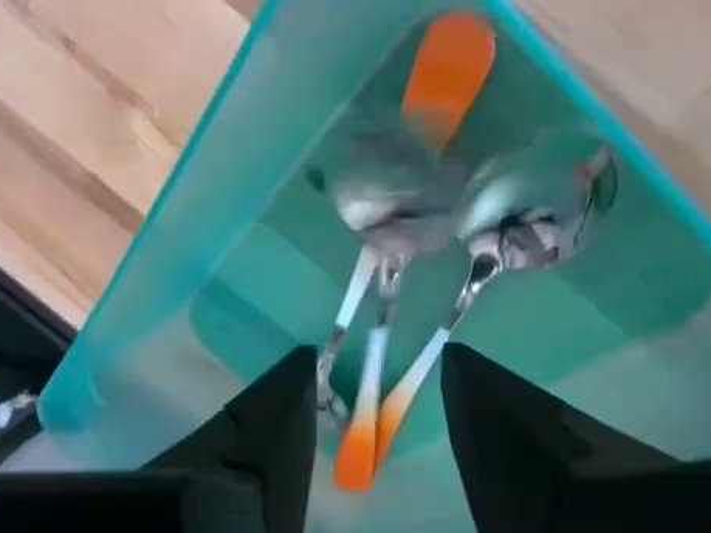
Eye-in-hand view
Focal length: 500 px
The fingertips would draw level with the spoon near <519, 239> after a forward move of 4.1 cm.
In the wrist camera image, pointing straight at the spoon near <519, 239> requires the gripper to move up.
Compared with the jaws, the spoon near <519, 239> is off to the right.
